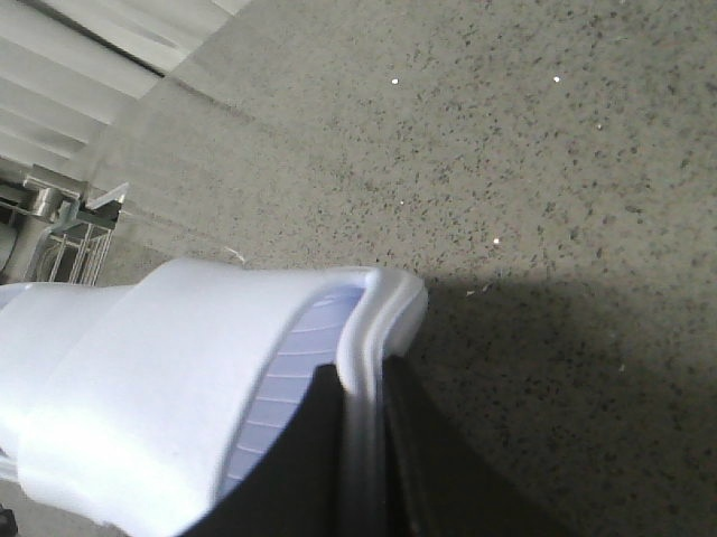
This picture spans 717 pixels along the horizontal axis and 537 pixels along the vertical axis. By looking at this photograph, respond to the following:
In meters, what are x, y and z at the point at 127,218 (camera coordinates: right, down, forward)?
(-0.321, -0.052, 0.752)

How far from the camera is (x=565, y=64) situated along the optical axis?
0.830 ft

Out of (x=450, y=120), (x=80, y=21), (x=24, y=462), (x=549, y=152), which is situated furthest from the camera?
(x=80, y=21)

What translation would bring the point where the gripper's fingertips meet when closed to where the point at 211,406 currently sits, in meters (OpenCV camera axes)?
(-0.038, 0.005, 0.020)

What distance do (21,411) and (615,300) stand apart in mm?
212

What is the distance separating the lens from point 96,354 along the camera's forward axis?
17.3 cm

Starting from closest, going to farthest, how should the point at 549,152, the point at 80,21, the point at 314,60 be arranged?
1. the point at 549,152
2. the point at 314,60
3. the point at 80,21

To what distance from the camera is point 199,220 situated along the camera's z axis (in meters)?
0.542

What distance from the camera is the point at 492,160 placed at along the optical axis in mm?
268

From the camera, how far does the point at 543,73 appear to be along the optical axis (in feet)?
0.856

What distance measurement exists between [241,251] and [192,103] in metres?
0.334

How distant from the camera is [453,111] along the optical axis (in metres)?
0.302

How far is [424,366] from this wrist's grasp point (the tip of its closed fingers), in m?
0.144

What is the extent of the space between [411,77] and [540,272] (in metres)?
0.172

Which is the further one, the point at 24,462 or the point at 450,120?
the point at 450,120

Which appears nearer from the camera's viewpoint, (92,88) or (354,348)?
(354,348)

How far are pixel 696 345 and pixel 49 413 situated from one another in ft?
0.657

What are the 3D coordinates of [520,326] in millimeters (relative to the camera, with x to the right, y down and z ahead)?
(64, 28, 225)

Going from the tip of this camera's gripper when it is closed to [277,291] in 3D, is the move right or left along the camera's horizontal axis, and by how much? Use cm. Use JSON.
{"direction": "left", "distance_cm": 2.5}

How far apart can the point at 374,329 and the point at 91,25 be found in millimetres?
836

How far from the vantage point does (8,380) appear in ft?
0.686

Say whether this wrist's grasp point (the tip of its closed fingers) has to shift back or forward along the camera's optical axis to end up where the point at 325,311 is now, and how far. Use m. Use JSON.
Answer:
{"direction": "forward", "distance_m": 0.045}

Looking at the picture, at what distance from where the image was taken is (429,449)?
0.262 feet

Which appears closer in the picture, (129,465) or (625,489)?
(129,465)

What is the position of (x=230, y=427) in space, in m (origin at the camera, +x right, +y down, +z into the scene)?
(-0.031, 0.040, 0.130)

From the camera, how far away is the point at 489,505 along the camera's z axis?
0.066 m

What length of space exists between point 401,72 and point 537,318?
7.93 inches
